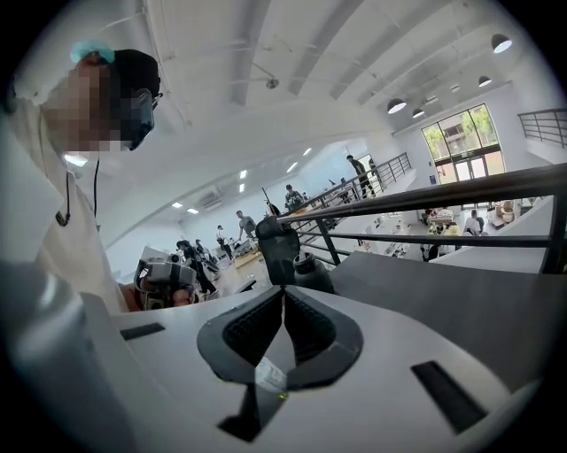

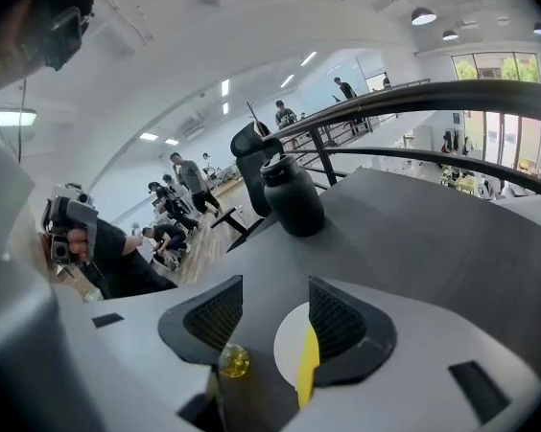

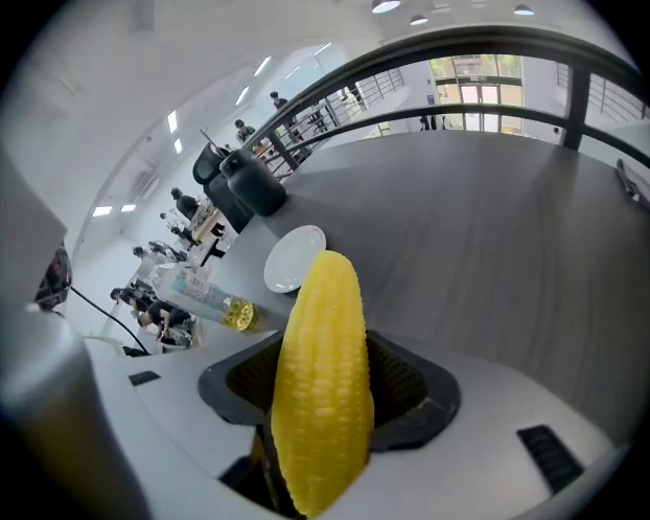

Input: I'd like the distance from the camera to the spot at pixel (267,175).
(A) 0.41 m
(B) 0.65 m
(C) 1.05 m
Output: (A) 0.41 m
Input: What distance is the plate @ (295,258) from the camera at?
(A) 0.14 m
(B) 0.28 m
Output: (B) 0.28 m
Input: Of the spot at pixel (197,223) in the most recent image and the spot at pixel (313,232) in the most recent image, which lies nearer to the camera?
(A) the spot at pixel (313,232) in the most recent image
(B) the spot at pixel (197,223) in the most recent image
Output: (A) the spot at pixel (313,232) in the most recent image
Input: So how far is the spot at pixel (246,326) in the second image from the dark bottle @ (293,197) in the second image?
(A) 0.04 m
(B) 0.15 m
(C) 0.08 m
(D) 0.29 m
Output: (D) 0.29 m
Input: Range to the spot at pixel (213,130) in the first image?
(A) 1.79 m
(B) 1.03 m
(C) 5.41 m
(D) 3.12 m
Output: (A) 1.79 m
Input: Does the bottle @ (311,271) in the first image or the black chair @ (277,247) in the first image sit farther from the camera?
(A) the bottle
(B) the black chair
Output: (B) the black chair
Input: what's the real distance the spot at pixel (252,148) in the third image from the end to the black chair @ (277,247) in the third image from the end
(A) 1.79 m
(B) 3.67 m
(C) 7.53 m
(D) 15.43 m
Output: (A) 1.79 m
